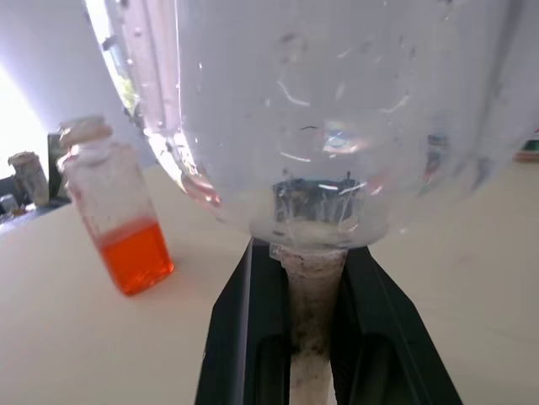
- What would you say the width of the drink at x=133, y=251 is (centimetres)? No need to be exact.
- Approximately 5 cm.
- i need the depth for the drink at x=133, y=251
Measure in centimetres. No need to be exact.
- Approximately 31 cm.
